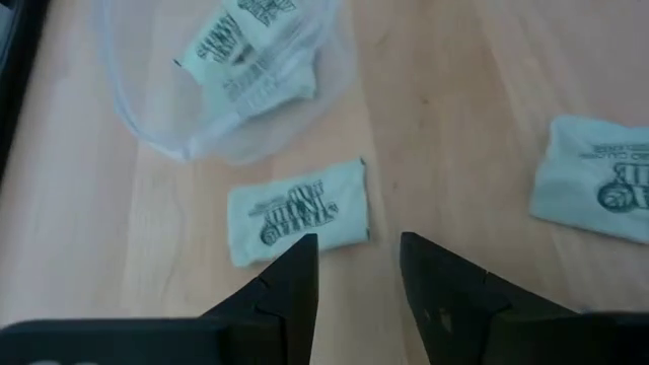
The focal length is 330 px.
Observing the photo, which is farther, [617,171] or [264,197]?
[264,197]

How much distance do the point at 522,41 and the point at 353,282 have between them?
0.332 feet

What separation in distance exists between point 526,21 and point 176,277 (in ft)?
0.57

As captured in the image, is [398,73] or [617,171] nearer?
[617,171]

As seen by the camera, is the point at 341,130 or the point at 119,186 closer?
the point at 341,130

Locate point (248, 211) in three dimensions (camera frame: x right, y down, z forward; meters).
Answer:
(-0.033, 0.011, 0.140)

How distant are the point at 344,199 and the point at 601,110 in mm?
84

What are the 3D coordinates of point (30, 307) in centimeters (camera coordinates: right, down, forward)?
(-17.7, 7.3, 19.4)

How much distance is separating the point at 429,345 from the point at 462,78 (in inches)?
3.49

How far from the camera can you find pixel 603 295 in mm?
84

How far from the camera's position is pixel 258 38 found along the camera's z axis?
0.16 meters

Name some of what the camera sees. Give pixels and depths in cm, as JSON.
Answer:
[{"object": "flat green-white paper Truvia sachet", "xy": [295, 212], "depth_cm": 12.9}]

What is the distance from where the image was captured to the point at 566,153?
0.10 metres

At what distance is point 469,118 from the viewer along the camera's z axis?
11.2 centimetres

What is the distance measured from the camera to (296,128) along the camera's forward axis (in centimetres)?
14.3

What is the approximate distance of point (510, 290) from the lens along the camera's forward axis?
0.07 metres

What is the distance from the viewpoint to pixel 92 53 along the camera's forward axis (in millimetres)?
248

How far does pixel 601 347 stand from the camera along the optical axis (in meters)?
0.04
